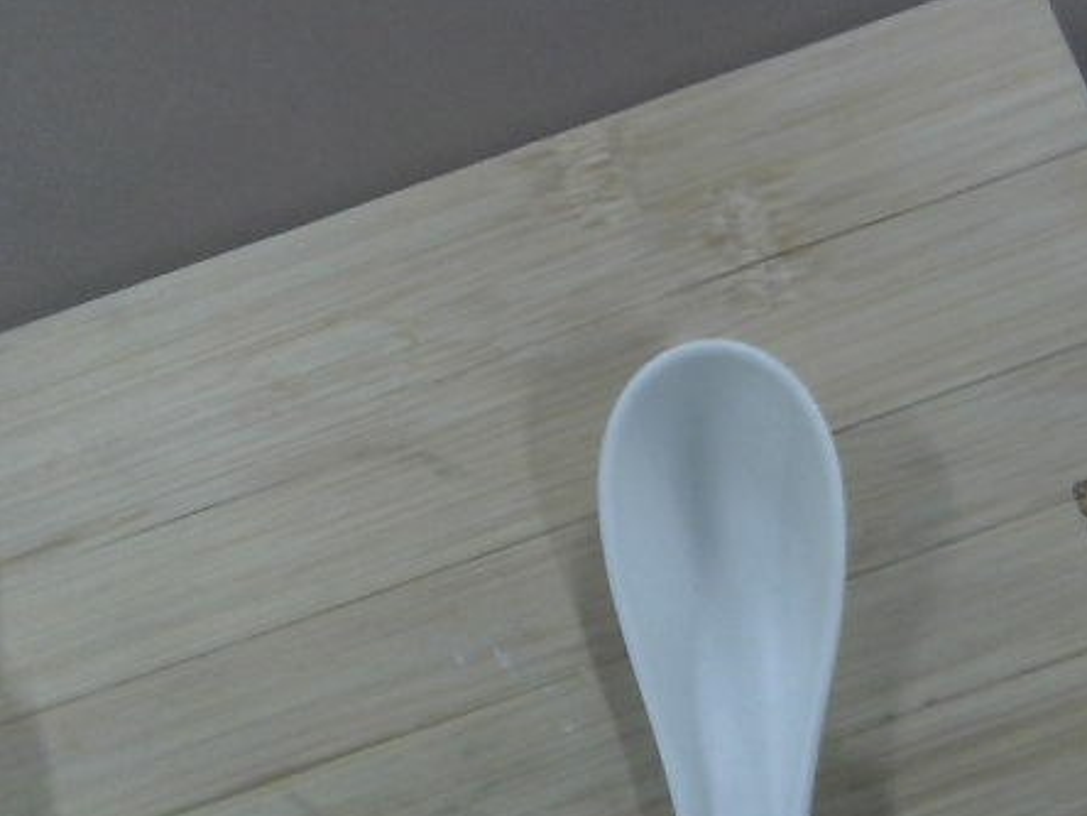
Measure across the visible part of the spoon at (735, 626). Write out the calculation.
Real size ≈ 3.1 cm
Endpoints: (623, 626), (838, 626)
Size in the image = 838 − 623 = 215 px
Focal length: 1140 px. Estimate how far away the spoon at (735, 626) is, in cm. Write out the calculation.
Distance from the camera = focal length × real size / size in the image = 1140 × 3.1 / 215 = 16.4 cm
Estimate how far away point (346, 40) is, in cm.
21.6
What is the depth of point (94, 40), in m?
0.219
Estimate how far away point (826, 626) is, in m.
0.166
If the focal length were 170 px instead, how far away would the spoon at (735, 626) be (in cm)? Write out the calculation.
Distance from the camera = focal length × real size / size in the image = 170 × 3.1 / 215 = 2.5 cm
